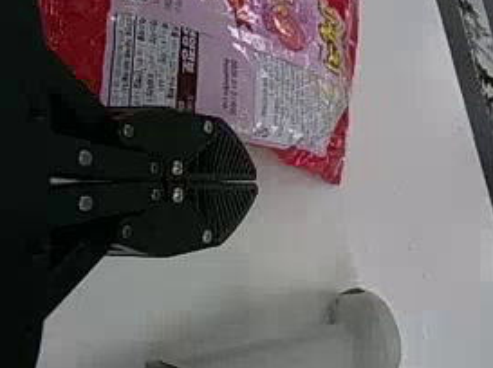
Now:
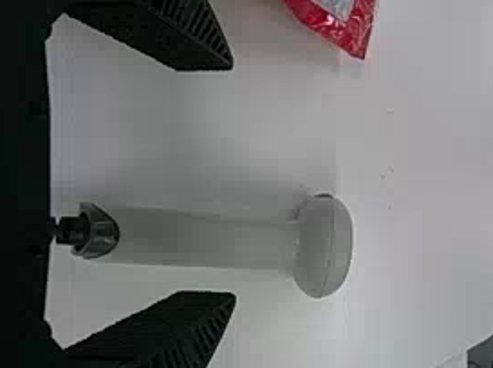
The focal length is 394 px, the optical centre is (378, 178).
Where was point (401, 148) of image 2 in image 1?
[403, 225]
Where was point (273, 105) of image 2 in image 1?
[289, 220]
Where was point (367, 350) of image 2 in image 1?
out of view
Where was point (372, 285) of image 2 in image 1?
[411, 363]
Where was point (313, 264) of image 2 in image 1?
[371, 362]
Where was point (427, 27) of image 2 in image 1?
[397, 113]
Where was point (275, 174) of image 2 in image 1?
[304, 282]
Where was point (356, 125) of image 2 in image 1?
[361, 216]
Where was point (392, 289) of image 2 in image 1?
[429, 361]
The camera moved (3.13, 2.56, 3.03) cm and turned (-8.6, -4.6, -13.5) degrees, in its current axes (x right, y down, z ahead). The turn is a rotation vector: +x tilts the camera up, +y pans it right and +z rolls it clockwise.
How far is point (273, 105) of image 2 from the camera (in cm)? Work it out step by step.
In image 1: (289, 220)
Lens distortion: small
Corrected for the turn = (289, 220) rotated by (8.6, 4.6, 13.5) degrees = (321, 143)
Shift in x = 321 - 273 = 48 px
Pixels from centre = 321 - 378 = -57 px
Depth = (focal length · move right - pixels from centre · move ahead) / shift = (394 · 3.13 - (-57) · 3.03) / 48 = (1233.22 - (-172.71)) / 48 = 1405.93 / 48 = 29.3 cm
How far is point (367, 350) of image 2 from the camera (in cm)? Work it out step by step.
In image 1: out of view, so can't triangulate
Depth by eye ≈ 35.8 cm
